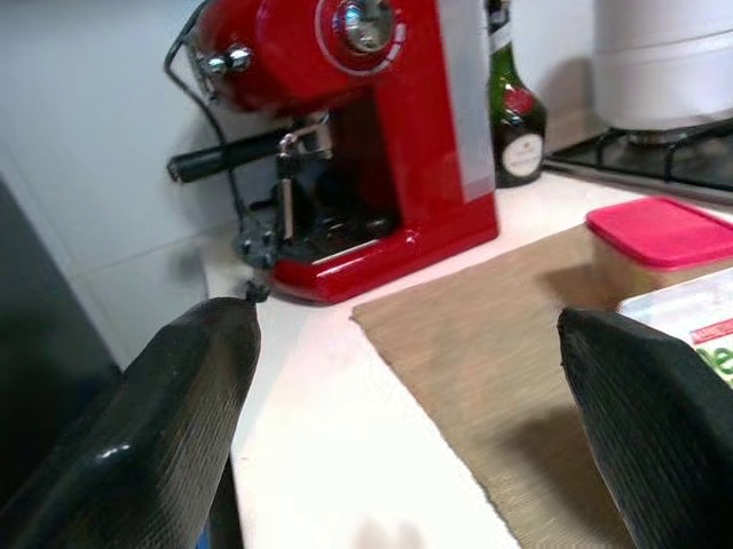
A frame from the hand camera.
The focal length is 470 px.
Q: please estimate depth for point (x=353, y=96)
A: Roughly 15.6 in.
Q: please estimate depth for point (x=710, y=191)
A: Roughly 18.2 in.
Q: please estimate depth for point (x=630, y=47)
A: Roughly 21.0 in.
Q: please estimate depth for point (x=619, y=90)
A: Roughly 22.3 in.
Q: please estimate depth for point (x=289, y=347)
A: Roughly 15.9 in.
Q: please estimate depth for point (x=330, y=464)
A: Roughly 10.7 in.
